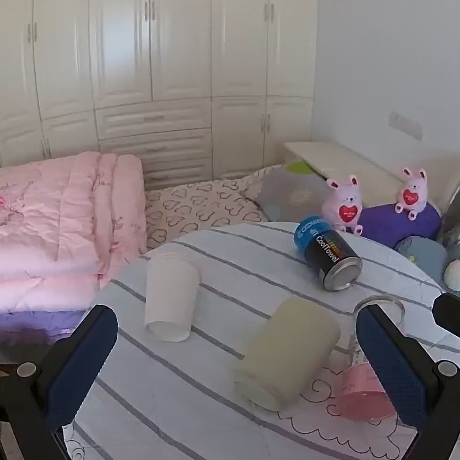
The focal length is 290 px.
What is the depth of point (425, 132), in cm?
112.6
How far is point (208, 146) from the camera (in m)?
2.016
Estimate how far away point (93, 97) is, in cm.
160.8
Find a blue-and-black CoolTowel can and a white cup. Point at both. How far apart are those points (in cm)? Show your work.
Blue-and-black CoolTowel can: at (323, 246), depth ≈ 39.6 cm
White cup: at (171, 274), depth ≈ 33.6 cm
Gap across the image ≈ 20.2 cm
Depth gap = 39.6 - 33.6 = 6.0 cm
Straight-line distance = √(gap across the image² + depth gap²) = √(20.2² + 6.0²) = 21.1 cm
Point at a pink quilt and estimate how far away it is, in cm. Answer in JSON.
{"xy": [43, 233], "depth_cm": 77.9}
